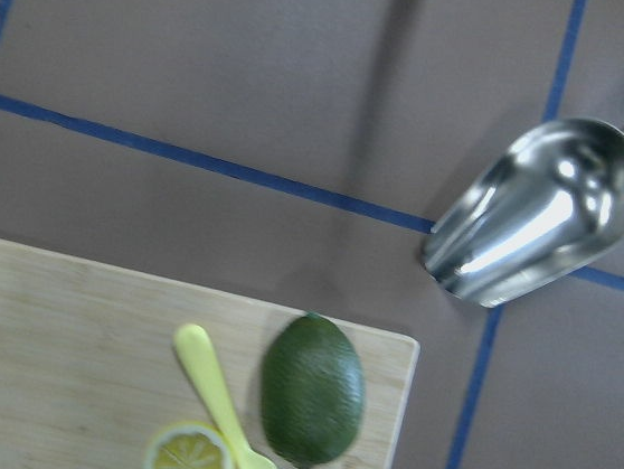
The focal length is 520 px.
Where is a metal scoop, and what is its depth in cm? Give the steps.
Location: (542, 213)
Opposite edges: (491, 167), (585, 264)
Span in the image = √((585 - 491)² + (264 - 167)²) = 135 px
Actual span ≈ 9.2 cm
Distance = focal length × actual span / span in the image = 520 × 9.2 / 135 = 35.4 cm
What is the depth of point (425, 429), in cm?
37.0
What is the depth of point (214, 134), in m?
0.369
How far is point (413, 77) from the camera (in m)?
0.381
